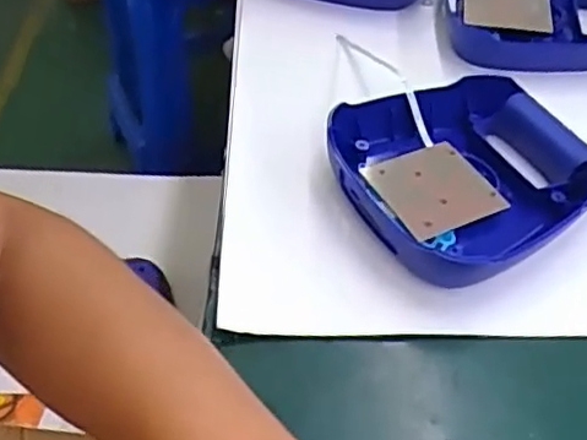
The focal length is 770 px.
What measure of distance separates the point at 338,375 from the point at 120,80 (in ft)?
3.636

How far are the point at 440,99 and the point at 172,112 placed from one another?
0.876 m

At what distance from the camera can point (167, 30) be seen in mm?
1282

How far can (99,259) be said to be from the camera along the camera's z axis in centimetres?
40.3

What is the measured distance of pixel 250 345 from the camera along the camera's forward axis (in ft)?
1.551

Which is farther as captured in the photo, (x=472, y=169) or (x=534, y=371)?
(x=472, y=169)

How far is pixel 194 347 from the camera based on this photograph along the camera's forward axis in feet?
1.213

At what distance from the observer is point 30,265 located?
0.382 m

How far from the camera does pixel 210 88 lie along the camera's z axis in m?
1.653

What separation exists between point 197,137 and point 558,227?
0.980 meters

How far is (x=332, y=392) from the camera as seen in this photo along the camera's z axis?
1.478ft

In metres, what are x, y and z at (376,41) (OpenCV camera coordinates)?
(0.078, -0.167, 0.710)

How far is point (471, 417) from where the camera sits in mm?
444

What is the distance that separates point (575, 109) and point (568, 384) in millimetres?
324

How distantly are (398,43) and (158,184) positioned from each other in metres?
0.488

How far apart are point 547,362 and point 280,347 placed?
0.543 ft

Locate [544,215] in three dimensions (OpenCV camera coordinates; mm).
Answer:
(177, -4, 528)

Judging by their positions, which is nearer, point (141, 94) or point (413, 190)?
point (413, 190)

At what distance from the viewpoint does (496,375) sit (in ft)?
1.510

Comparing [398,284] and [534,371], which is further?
[398,284]

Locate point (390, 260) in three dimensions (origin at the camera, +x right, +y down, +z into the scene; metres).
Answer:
(0.066, 0.027, 0.515)

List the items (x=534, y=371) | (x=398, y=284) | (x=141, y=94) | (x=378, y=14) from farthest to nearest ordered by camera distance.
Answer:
(x=141, y=94)
(x=378, y=14)
(x=398, y=284)
(x=534, y=371)

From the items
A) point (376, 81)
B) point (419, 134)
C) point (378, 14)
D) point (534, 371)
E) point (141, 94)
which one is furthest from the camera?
point (141, 94)
